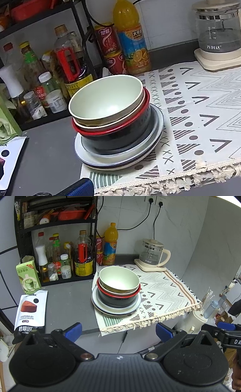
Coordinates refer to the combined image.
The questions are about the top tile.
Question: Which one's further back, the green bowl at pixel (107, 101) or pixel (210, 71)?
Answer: Pixel (210, 71).

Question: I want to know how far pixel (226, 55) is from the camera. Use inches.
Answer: 25.6 in.

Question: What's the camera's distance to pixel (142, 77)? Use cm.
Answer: 77.6 cm.

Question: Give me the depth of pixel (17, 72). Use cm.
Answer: 73.5 cm.

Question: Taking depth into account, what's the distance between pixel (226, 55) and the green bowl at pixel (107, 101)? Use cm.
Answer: 39.5 cm.

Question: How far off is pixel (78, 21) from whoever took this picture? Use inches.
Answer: 24.5 in.

